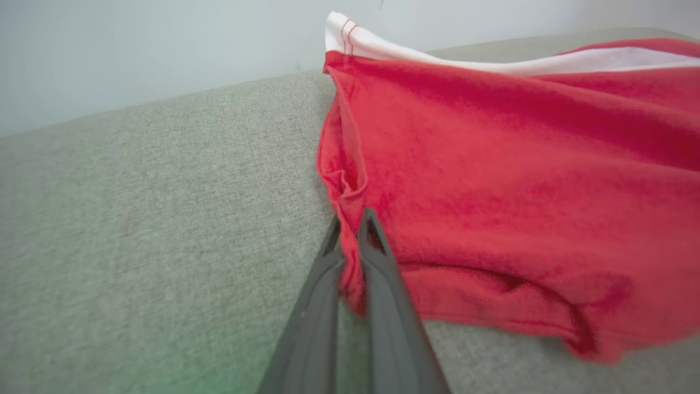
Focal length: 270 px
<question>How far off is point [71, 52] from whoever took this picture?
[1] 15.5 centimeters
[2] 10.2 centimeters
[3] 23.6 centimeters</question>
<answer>[3]</answer>
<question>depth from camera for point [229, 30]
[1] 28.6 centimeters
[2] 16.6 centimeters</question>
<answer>[1]</answer>
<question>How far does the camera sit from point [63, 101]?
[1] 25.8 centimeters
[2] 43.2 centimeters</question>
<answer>[1]</answer>
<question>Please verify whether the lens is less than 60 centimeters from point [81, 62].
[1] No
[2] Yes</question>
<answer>[2]</answer>
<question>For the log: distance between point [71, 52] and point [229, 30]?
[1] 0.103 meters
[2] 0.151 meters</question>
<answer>[2]</answer>
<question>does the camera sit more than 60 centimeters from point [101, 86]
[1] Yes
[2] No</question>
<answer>[2]</answer>
